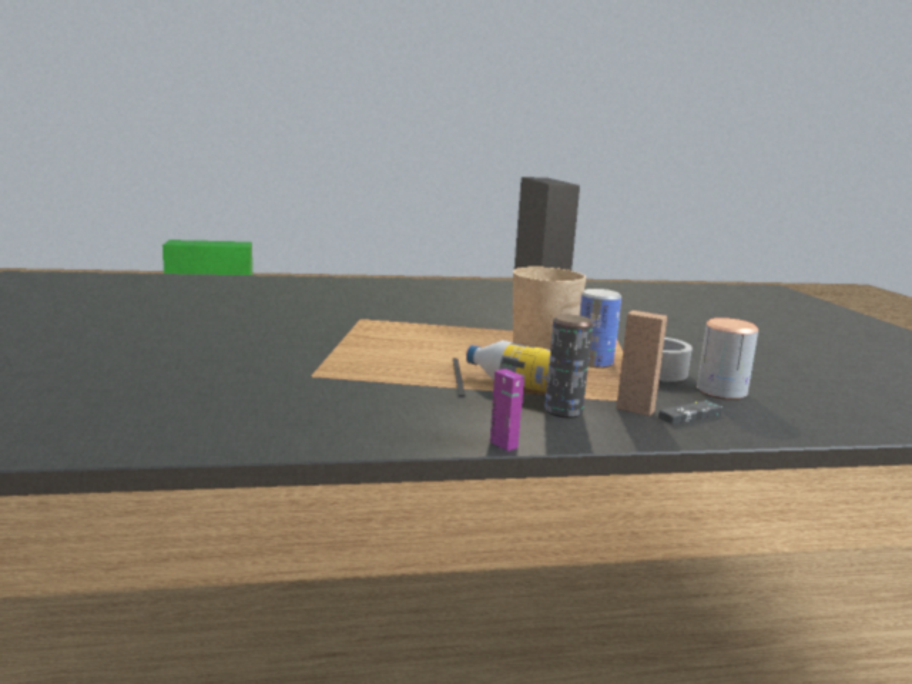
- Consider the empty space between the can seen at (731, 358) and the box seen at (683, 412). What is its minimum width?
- 0.053 metres
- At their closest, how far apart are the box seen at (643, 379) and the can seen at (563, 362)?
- 0.055 metres
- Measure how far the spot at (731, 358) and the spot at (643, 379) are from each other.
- 0.167 metres
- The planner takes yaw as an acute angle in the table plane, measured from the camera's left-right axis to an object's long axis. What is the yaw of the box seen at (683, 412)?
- 31 degrees
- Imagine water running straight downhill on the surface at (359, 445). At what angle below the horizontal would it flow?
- 0 degrees
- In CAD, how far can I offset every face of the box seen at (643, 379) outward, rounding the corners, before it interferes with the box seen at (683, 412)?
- 0.011 metres
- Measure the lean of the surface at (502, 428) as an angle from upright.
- 1 degree
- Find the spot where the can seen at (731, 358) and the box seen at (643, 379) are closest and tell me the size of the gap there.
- 0.127 metres
